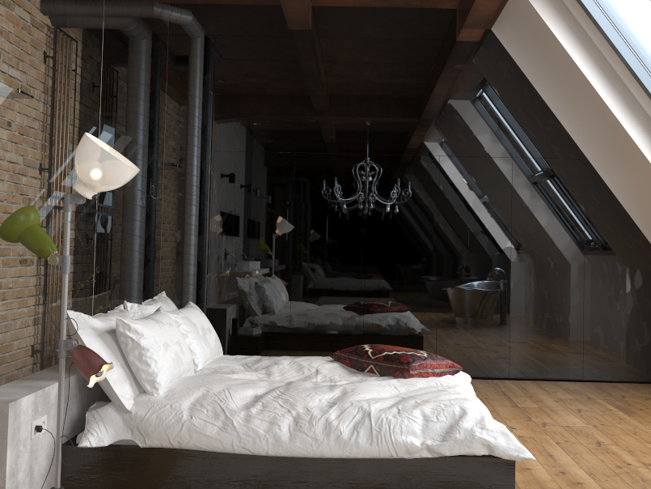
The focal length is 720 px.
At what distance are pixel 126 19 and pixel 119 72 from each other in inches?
15.4

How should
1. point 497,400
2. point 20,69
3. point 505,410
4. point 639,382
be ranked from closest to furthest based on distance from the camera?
point 20,69 → point 505,410 → point 497,400 → point 639,382

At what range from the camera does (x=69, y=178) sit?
388cm

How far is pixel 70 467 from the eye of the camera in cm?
336

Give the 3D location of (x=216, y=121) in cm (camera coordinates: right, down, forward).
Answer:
(-100, -113, 658)

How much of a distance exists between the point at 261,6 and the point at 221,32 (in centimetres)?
44

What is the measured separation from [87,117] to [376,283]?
3.20 meters

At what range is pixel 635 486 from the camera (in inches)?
138

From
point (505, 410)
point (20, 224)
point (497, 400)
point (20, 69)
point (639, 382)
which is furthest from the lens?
point (639, 382)

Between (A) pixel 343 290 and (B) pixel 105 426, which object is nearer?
(B) pixel 105 426

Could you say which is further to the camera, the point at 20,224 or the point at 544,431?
the point at 544,431

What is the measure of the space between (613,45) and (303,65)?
2.72 m

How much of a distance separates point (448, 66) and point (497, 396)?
2.95 metres

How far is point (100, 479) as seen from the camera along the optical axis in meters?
3.35

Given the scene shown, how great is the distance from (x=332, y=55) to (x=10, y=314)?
413 centimetres

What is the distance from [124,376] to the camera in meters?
3.47

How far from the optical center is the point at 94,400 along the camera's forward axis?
3779 mm

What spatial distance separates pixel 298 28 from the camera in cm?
653

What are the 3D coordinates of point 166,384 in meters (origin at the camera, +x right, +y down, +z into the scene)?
(-0.77, 0.68, 3.53)

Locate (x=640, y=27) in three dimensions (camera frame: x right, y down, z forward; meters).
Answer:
(2.15, -1.47, 4.77)

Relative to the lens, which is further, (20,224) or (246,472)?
(246,472)

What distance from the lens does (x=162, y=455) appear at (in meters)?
3.34

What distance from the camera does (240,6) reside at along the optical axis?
6.58m
